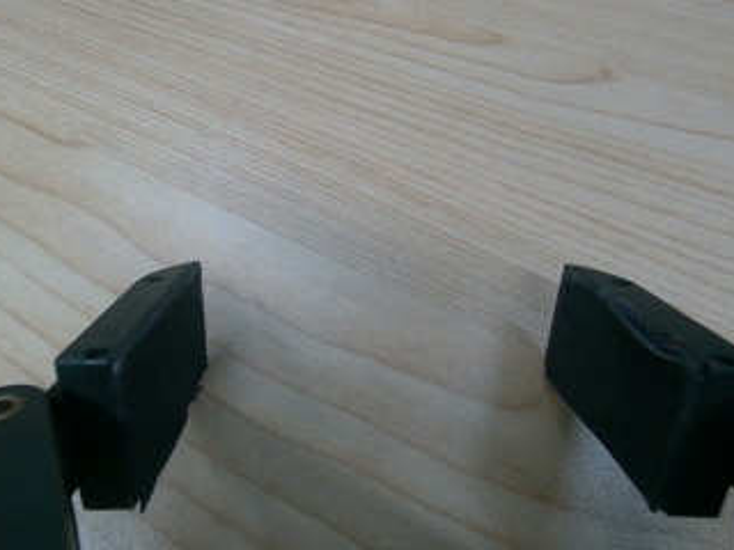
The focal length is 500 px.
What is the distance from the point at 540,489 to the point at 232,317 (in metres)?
0.070

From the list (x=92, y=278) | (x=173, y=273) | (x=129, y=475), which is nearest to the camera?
(x=129, y=475)

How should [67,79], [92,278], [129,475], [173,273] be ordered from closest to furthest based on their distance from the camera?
[129,475], [173,273], [92,278], [67,79]

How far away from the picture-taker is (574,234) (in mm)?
123

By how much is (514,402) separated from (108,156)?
0.379 ft

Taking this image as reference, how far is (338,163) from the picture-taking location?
130 mm

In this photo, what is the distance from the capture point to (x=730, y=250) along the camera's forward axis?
12.4 centimetres

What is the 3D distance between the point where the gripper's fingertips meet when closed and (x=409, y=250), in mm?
17

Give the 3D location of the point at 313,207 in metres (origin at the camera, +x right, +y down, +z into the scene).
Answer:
(-0.014, -0.017, 0.123)

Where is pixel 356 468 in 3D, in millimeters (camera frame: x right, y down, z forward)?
(-2, 37, 95)

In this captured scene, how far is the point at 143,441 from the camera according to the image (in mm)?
66

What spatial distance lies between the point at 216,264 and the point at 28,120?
74 mm

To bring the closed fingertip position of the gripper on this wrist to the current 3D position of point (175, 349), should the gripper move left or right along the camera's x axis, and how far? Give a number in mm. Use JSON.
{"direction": "left", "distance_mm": 30}

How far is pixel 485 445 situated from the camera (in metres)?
0.099

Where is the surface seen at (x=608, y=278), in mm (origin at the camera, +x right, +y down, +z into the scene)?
(40, 1, 85)

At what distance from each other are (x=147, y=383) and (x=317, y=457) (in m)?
0.040

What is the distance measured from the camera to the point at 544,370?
0.351 ft

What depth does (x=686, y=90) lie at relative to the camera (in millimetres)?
150

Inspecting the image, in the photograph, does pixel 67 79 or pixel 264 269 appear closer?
pixel 264 269

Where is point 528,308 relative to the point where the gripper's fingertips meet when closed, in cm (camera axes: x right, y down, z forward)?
(3.6, 0.1, 0.1)

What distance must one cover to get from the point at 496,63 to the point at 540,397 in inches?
3.94

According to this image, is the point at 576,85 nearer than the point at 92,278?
No

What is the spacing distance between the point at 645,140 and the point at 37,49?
7.06 inches

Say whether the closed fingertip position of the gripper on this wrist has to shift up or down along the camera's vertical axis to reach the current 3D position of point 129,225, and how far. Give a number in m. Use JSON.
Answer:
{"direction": "up", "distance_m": 0.018}

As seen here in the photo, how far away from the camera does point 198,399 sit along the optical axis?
0.099 meters

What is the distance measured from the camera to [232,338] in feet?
0.345

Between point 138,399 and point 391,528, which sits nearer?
point 138,399
